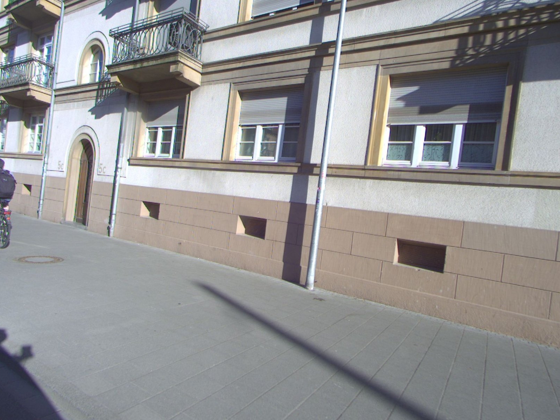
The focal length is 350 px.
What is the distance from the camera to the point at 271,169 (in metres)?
7.54

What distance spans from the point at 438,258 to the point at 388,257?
0.82 meters

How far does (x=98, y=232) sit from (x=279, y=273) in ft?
22.6

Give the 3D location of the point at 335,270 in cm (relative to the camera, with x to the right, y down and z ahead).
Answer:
(107, 112, 661)

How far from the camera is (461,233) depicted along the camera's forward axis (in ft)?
18.0

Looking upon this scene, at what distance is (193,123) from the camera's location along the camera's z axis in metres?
9.05

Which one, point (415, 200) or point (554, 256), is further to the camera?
point (415, 200)

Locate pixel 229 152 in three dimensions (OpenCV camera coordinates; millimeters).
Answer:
(-1199, -1316, 8330)

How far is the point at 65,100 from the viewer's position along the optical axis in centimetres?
1272

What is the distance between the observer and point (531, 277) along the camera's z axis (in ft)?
16.3

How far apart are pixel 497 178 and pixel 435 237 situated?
1.25 metres

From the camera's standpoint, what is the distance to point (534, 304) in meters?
4.93

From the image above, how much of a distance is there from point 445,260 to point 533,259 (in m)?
1.23

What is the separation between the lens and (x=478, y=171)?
5.40 m

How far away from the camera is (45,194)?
13.1 meters

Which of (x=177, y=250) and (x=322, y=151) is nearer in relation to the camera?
(x=322, y=151)

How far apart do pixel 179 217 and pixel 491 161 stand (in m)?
7.07

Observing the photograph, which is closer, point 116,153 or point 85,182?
point 116,153

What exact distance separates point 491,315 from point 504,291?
1.31ft

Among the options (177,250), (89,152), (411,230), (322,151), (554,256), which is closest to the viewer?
(554,256)

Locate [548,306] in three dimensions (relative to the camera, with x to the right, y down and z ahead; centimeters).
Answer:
(380, 131, 482)

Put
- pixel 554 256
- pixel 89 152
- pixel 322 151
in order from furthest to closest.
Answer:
1. pixel 89 152
2. pixel 322 151
3. pixel 554 256

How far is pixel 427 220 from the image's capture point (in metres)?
5.78
